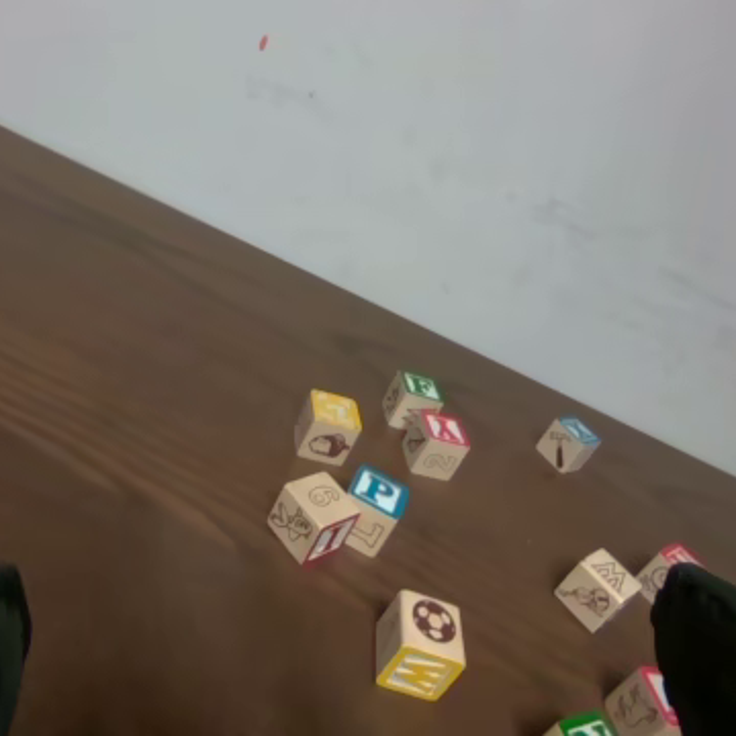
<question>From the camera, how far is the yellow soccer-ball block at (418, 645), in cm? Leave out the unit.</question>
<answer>28</answer>
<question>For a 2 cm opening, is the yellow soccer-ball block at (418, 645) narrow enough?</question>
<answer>no</answer>
